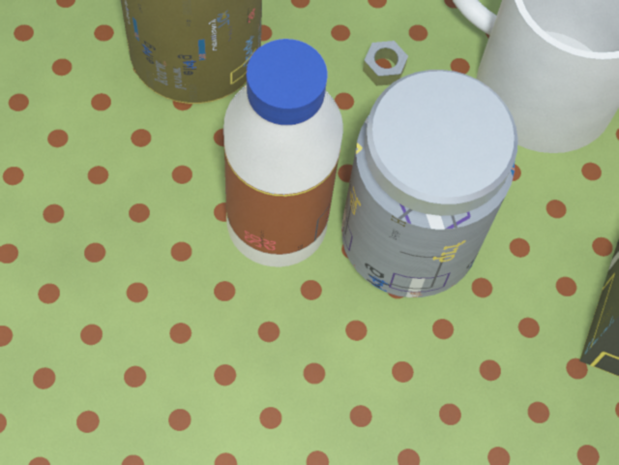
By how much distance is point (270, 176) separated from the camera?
1.524 feet

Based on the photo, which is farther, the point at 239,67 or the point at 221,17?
the point at 239,67

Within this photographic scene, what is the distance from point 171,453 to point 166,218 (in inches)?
4.42

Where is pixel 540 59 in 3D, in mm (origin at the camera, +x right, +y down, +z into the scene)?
(101, -76, 517)

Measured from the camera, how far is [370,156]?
0.46 m

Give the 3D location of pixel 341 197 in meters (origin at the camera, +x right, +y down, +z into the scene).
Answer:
(0.016, -0.017, 0.566)

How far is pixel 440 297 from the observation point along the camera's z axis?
1.796 ft

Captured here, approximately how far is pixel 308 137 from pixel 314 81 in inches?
1.01

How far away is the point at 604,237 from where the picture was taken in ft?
1.85

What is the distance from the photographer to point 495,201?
47.3cm

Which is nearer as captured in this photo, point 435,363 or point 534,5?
point 435,363

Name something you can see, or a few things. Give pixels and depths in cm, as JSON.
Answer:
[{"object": "jar", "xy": [427, 181], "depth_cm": 45.5}, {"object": "nut", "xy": [387, 53], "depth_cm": 59.4}]

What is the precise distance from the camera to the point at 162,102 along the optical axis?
58.1cm

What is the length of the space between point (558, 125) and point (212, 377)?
0.657ft

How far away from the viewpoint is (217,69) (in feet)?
1.81

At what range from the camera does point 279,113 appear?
17.15 inches

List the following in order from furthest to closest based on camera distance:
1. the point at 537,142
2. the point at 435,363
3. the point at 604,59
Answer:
the point at 537,142 > the point at 435,363 > the point at 604,59

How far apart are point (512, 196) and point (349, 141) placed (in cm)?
8.3
